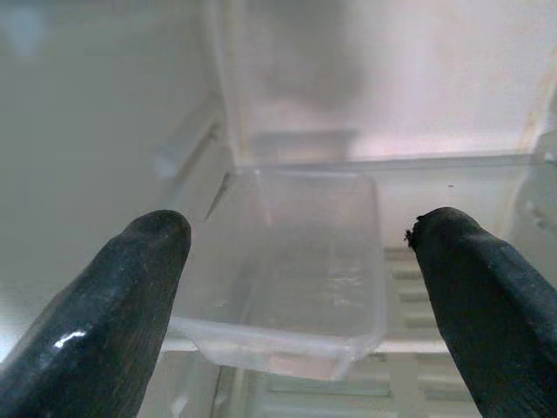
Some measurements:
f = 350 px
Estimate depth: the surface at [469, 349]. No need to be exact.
3 in
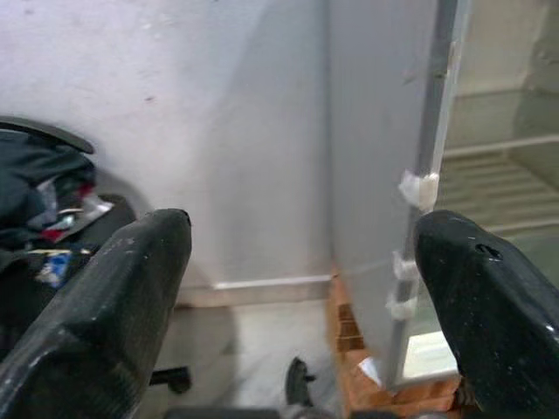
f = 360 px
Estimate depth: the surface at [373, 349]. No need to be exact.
27 in
